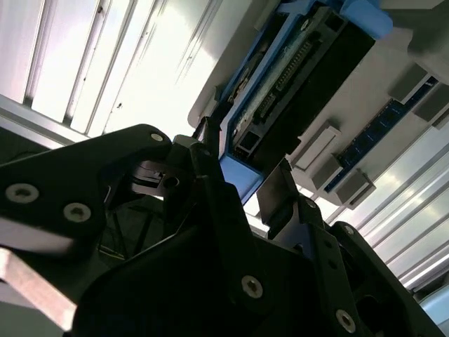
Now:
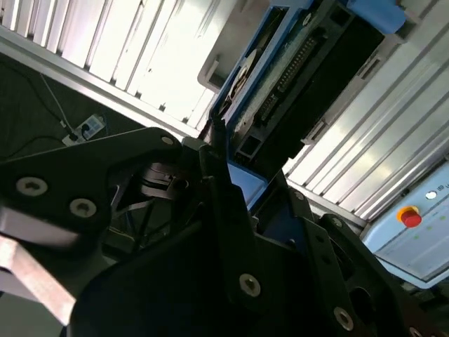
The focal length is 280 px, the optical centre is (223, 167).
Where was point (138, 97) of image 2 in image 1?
hidden
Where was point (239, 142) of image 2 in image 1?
moved
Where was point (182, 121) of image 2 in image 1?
hidden
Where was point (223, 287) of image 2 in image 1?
on the gripper
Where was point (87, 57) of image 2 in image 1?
[27, 88]
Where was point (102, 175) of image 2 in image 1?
on the gripper
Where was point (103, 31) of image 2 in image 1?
[46, 51]
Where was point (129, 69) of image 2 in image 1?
[89, 105]
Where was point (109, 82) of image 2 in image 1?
[61, 123]
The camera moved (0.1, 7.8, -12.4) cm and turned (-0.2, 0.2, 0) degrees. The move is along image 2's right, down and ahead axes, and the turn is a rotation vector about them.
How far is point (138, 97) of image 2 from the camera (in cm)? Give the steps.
In image 1: hidden, so can't triangulate
Depth ≈ 42.2 cm
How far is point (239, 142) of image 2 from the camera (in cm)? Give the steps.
In image 1: it moved, so can't triangulate
Depth ≈ 12.1 cm
